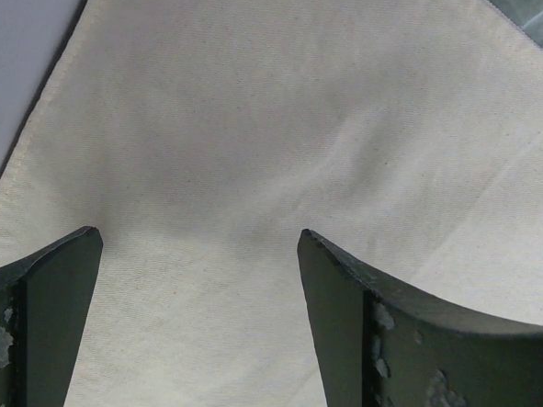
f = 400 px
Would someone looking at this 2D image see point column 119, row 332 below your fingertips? Yes.
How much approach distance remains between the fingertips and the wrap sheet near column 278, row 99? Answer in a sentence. Ignoring sideways offset, the wrap sheet near column 278, row 99 is ahead of the fingertips along the approach axis by 45 mm.
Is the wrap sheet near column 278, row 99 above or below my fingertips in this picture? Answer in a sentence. The wrap sheet near column 278, row 99 appears above the fingertips in the picture.
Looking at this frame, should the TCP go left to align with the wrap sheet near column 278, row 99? No
